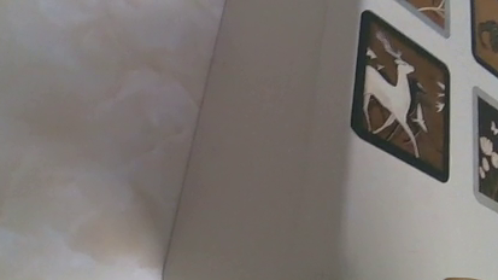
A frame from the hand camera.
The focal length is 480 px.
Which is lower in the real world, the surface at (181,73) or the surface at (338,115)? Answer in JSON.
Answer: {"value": "surface at (181,73)"}
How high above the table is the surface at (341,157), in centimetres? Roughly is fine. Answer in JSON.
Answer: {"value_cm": 8}
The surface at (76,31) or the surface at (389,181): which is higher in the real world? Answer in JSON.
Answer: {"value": "surface at (389,181)"}
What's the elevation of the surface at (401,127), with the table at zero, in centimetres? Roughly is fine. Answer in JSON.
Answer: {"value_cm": 8}
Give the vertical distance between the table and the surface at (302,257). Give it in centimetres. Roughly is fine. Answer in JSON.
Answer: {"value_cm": 7}
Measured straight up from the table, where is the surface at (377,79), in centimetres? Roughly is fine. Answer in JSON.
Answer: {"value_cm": 8}
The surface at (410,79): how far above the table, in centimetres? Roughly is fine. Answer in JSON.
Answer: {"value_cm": 8}
